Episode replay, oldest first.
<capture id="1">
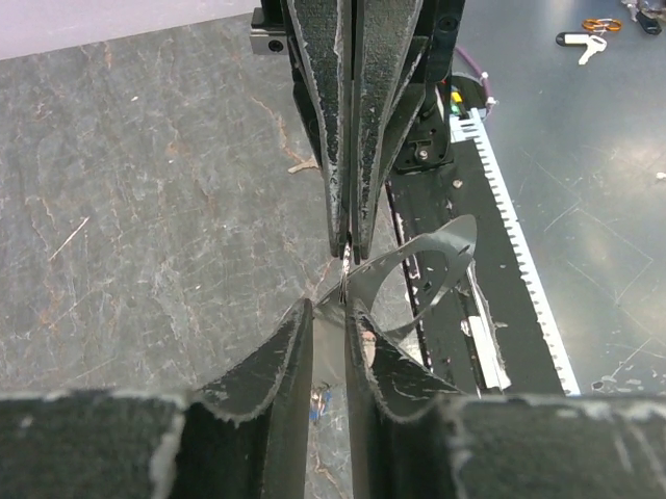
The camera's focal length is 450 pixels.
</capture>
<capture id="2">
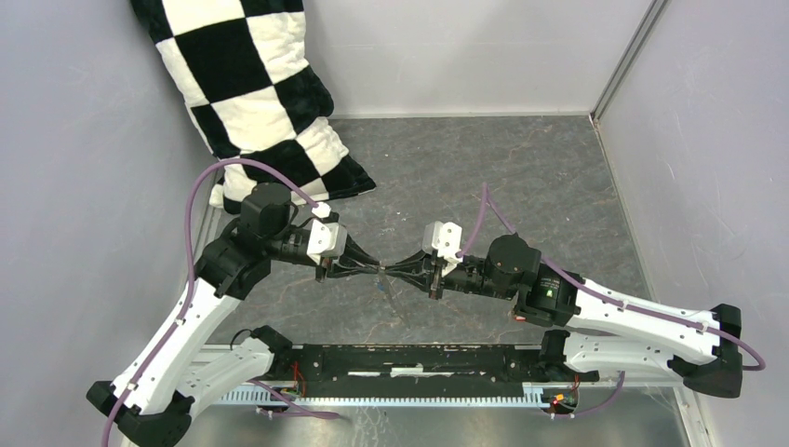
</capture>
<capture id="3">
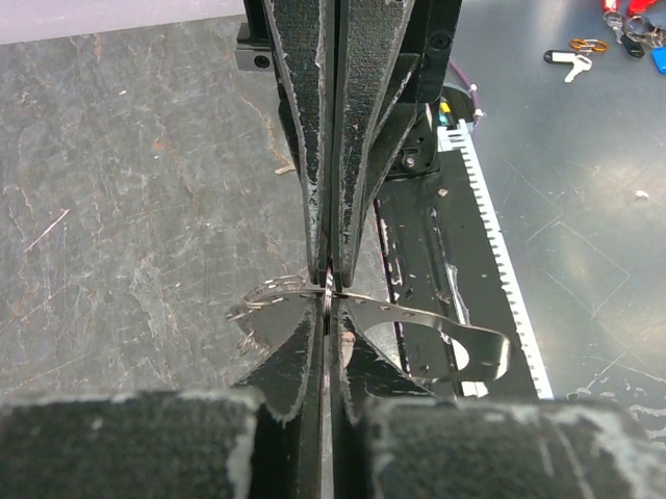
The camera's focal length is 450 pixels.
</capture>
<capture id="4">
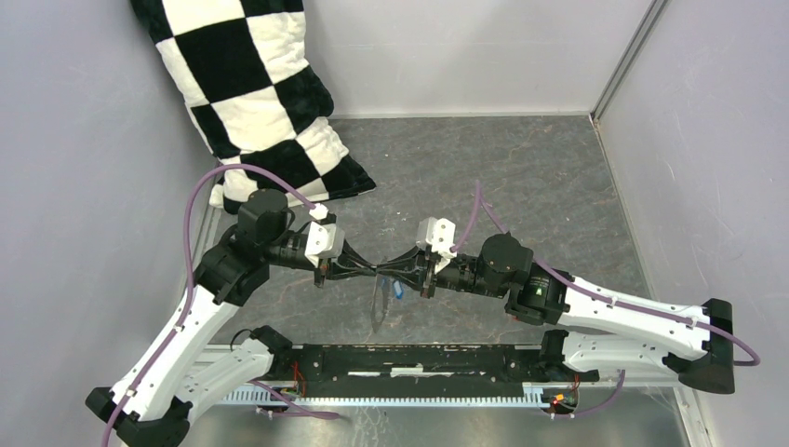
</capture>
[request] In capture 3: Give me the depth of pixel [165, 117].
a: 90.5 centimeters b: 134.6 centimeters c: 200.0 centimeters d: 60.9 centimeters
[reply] d
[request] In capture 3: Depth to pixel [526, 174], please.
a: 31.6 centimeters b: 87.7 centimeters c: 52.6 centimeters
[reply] c
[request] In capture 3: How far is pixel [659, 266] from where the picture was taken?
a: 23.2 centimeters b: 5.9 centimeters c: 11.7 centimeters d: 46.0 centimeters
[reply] d
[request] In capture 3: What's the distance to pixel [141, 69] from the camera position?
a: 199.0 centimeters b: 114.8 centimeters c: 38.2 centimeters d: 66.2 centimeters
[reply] d
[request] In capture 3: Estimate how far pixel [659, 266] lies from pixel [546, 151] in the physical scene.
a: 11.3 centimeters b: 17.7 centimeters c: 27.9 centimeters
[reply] b
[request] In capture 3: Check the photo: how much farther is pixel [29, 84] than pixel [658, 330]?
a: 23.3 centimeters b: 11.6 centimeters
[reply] a
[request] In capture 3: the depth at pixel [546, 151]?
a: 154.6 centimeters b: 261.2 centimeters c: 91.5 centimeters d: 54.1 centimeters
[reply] d
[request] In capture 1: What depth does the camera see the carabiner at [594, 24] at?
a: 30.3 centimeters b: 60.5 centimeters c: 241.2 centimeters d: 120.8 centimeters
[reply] b
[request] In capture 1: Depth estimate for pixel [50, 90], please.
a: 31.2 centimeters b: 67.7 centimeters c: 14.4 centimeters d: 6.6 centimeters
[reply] b
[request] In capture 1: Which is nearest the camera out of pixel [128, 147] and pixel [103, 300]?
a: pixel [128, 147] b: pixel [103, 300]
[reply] b
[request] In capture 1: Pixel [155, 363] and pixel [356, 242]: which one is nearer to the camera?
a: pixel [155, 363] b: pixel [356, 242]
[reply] b
